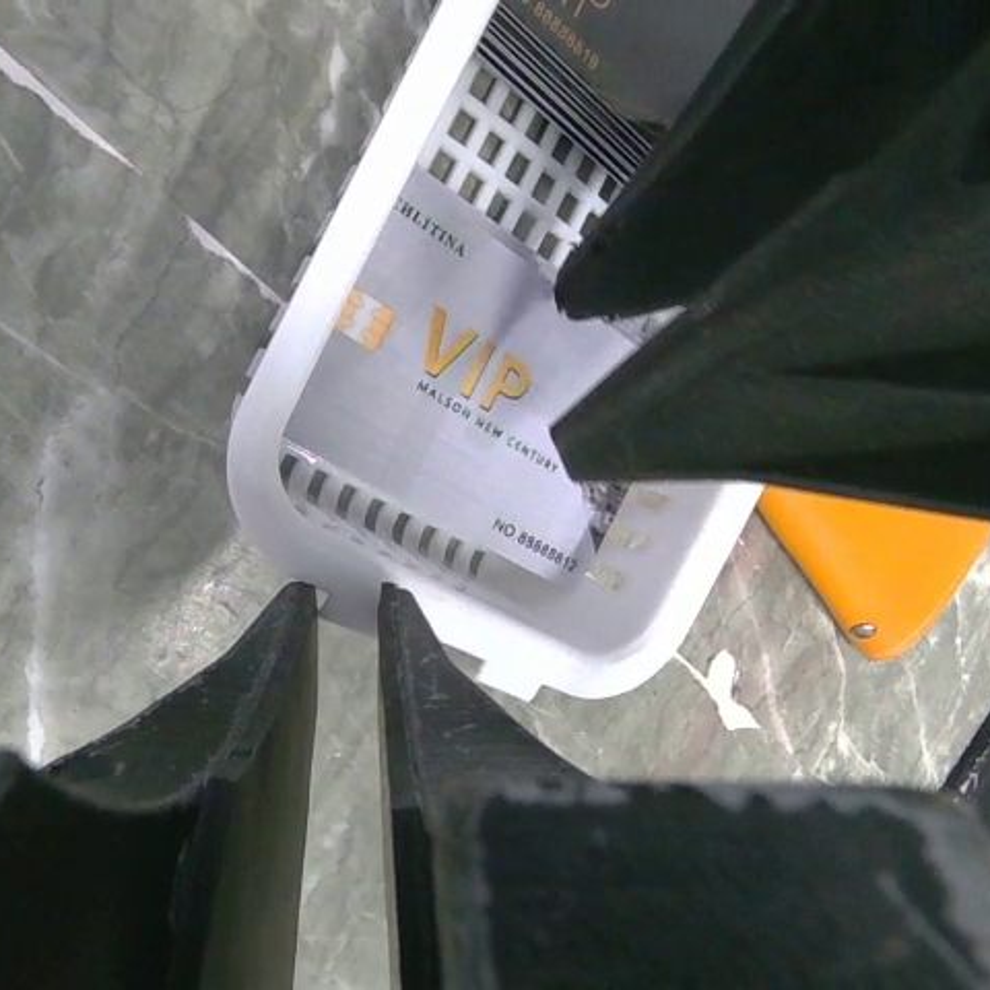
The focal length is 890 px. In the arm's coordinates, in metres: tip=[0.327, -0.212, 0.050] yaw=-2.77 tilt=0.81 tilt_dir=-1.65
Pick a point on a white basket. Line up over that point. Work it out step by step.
White basket: pixel (580, 640)
Where the gripper would land: (277, 553)
Gap right in the image ≈ 0.052 m
Gap up in the image ≈ -0.014 m
Image right, in the arm's axes = (cos(yaw), sin(yaw)) = (cos(-2.77), sin(-2.77)) = (-0.932, -0.363)
Image up, in the arm's axes = (-sin(yaw), cos(yaw)) = (0.363, -0.932)
Move = gap right · image right + gap up · image up = 0.052 · (-0.932, -0.363) + (-0.014) · (0.363, -0.932) = (-0.054, -0.006) m
Target = tip + move = (0.327, -0.212) + (-0.054, -0.006) = (0.273, -0.218) m
Distance to move = √((-0.054)² + (-0.006)²) = 0.054 m
Already lined up (within 0.02 m)? 0.054 ≥ 0.02, so no
